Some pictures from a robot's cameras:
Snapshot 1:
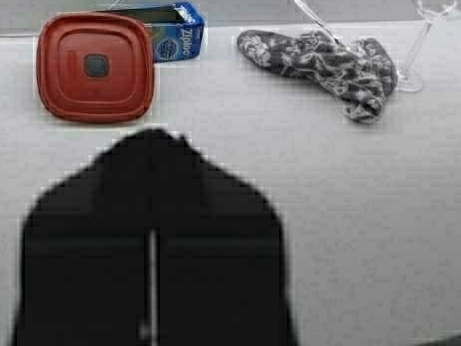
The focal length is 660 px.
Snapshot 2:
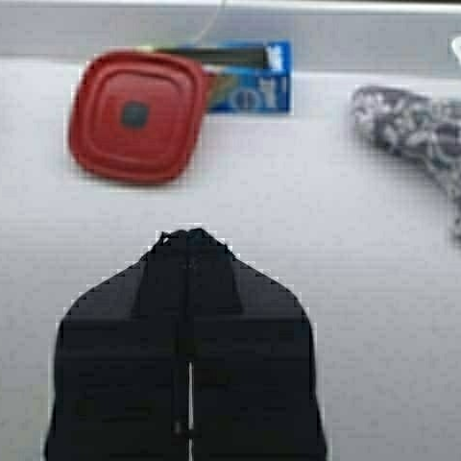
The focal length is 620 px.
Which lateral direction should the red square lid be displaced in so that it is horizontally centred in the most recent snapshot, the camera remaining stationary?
right
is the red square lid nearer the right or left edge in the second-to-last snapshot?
left
